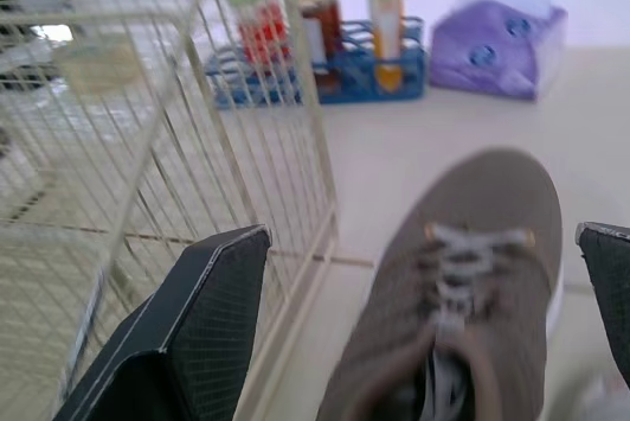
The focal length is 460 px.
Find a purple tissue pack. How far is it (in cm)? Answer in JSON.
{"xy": [490, 49], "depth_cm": 42.6}
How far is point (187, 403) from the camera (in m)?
0.063
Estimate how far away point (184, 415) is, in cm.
6.4
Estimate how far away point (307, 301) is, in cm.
26.3
